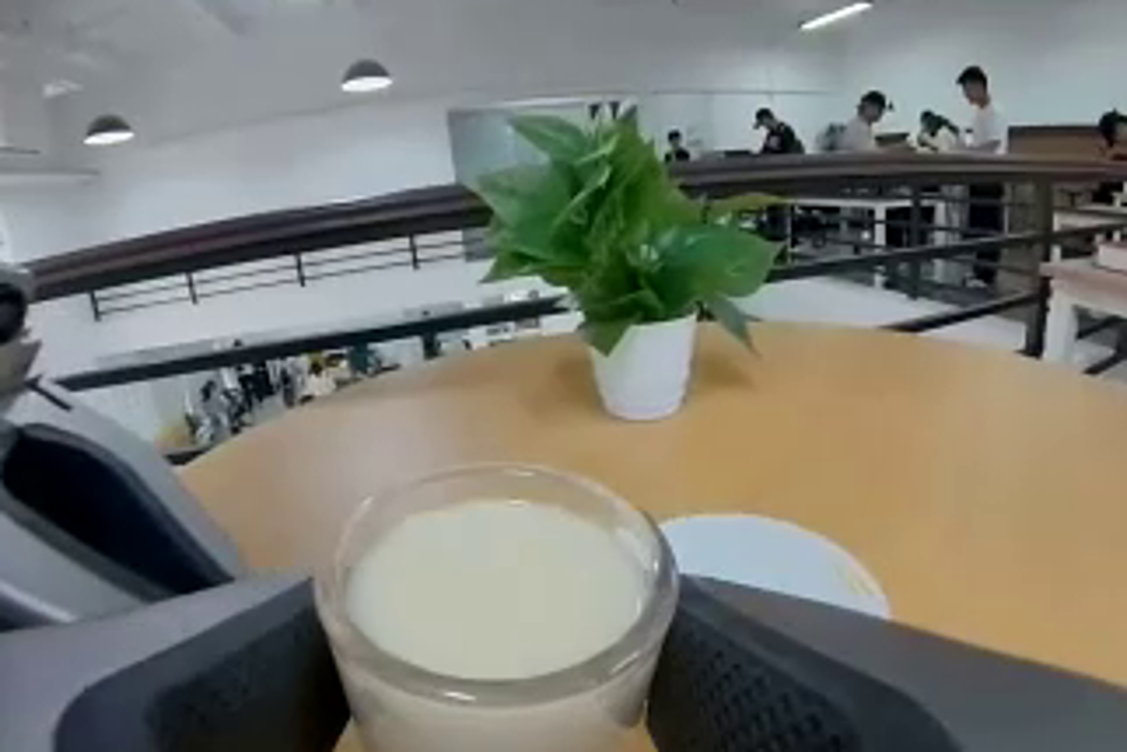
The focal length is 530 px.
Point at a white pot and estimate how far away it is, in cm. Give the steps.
Location: (645, 376)
Opposite edges: (596, 382), (692, 363)
Span in the image = sqrt((692 - 596)^2 + (382 - 363)^2) = 98 px
Actual span ≈ 8.9 cm
Depth = focal length * actual span / span in the image = 530 * 8.9 / 98 = 48.1 cm
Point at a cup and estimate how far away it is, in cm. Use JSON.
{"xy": [498, 606], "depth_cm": 7.4}
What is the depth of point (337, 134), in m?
5.235
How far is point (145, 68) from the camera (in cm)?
454.3
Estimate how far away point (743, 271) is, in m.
0.448
